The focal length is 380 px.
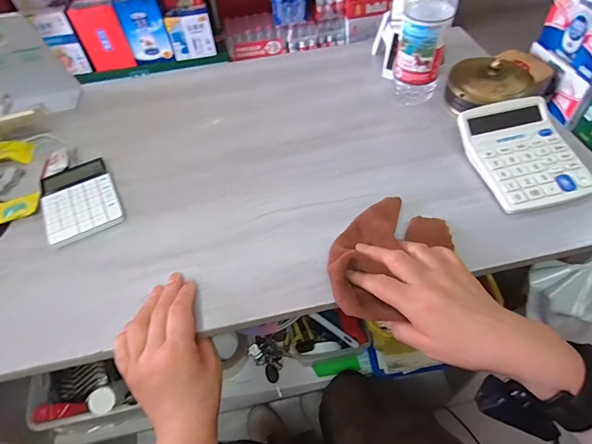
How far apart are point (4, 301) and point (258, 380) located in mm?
469

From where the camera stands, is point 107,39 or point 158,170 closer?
point 158,170

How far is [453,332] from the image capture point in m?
0.325

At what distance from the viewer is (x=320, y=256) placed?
16.29 inches

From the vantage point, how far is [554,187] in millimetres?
427

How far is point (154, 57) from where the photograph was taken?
6.803 ft

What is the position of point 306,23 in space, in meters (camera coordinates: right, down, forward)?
(0.062, -1.144, 2.185)

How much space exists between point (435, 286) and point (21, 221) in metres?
0.484

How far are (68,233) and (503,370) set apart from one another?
470 millimetres

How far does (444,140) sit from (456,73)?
0.328ft

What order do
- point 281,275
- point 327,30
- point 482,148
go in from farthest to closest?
point 327,30, point 482,148, point 281,275

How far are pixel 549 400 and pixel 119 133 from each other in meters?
0.597

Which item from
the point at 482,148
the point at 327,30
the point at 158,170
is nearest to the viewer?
the point at 482,148

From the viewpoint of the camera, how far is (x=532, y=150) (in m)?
0.456

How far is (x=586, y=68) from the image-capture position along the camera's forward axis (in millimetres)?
1653

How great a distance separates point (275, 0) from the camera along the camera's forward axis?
6.980ft

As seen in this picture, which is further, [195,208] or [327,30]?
[327,30]

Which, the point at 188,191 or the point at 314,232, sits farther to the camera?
the point at 188,191

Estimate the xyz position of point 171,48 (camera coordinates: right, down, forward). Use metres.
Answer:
(-0.671, -0.939, 2.052)

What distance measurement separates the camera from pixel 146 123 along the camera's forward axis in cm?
57.5

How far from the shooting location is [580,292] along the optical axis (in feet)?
1.657

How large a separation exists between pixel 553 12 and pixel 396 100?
1788 mm

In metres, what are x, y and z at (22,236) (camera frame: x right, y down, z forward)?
(-0.324, 0.017, 0.449)
